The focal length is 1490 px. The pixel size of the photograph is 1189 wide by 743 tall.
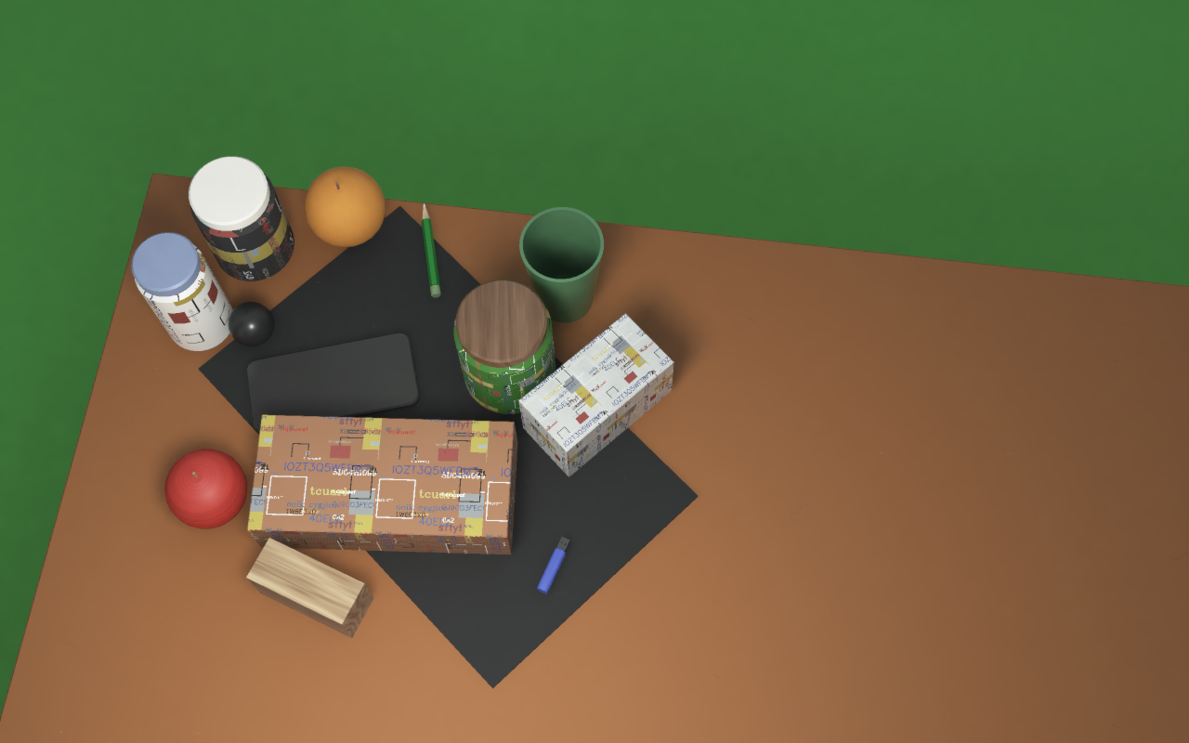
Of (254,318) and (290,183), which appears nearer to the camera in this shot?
(254,318)

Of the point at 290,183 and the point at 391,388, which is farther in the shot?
the point at 290,183

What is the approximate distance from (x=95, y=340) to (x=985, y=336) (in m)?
1.280

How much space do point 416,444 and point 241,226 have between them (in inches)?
10.13

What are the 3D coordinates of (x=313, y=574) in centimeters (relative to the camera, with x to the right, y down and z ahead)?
(-24.2, 17.5, 128.2)

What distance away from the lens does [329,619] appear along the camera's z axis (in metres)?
1.271

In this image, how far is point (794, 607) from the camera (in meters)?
1.319

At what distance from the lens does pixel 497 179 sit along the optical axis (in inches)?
86.55

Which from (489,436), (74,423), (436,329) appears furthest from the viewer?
(74,423)

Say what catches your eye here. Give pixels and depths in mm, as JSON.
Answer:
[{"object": "box", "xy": [385, 484], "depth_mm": 1307}, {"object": "cup", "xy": [562, 257], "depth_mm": 1419}]

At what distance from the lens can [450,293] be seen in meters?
1.440

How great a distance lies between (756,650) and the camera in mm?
1305

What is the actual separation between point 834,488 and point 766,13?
1.153 m

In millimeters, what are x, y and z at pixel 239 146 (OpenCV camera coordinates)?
(-532, -337, 2226)

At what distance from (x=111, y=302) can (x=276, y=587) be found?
0.991m

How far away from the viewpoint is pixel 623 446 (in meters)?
1.378

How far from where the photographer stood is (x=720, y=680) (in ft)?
4.251

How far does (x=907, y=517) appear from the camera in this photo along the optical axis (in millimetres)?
1350
